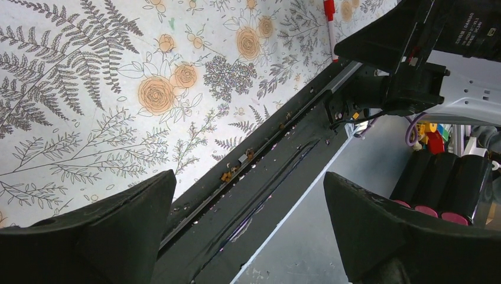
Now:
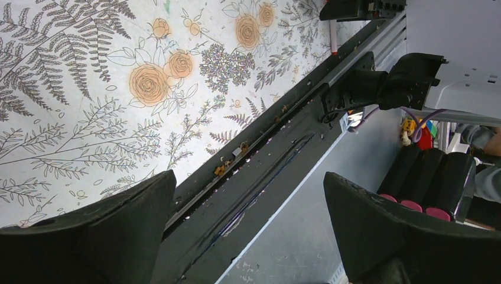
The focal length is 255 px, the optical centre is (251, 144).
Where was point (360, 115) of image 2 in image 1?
[366, 120]
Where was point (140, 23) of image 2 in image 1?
[148, 39]
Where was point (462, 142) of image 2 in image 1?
[478, 146]
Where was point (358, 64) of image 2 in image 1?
[360, 70]
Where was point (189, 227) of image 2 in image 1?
[197, 232]
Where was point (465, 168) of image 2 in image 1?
[480, 170]
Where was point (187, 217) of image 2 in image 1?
[195, 222]
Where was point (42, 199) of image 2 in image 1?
[60, 203]
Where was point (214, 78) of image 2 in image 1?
[218, 88]
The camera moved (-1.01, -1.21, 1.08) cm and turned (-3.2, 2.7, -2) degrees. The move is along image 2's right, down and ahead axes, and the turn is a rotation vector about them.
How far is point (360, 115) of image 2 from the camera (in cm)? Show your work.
In image 1: (366, 120)
Lens distortion: small
Without the rotation = (366, 120) rotated by (3.2, -2.7, 2) degrees = (353, 110)
Parallax in x = 353 − 360 = -7 px, too small to triangulate
Depth ≈ 56.3 cm
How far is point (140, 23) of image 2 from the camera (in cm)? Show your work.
In image 1: (148, 39)
Lens distortion: small
Without the rotation = (148, 39) rotated by (3.2, -2.7, 2) degrees = (135, 16)
Parallax in y = 16 − 23 = -7 px, too small to triangulate
Depth ≈ 24.0 cm
